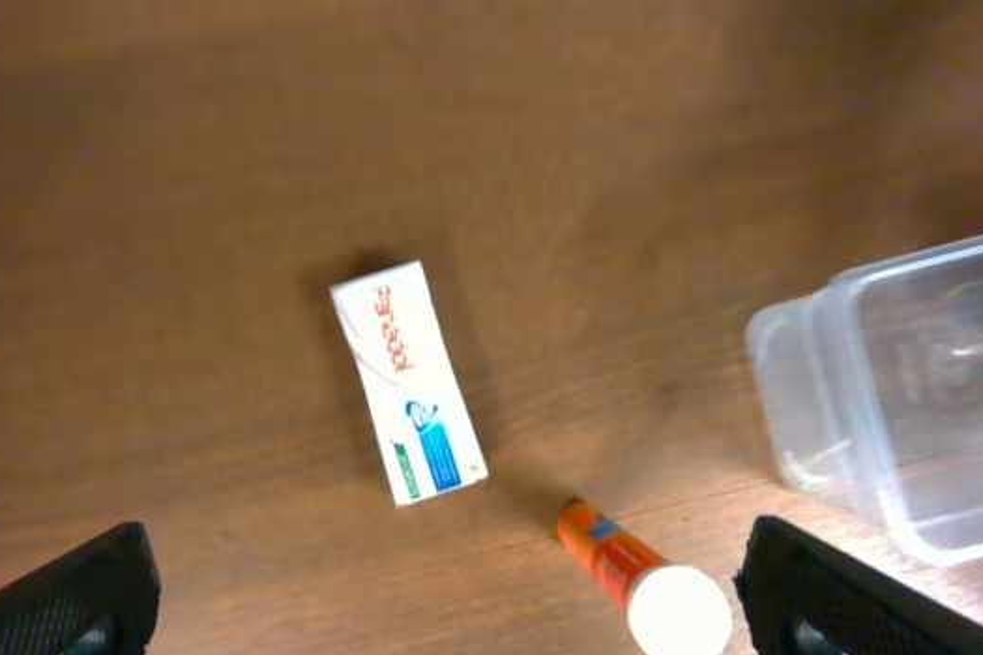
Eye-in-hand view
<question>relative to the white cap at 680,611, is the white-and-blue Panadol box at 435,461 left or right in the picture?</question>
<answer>Left.</answer>
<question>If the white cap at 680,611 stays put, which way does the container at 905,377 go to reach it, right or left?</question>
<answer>Left.</answer>
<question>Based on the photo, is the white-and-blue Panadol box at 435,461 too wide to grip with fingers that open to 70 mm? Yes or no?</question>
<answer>No.</answer>
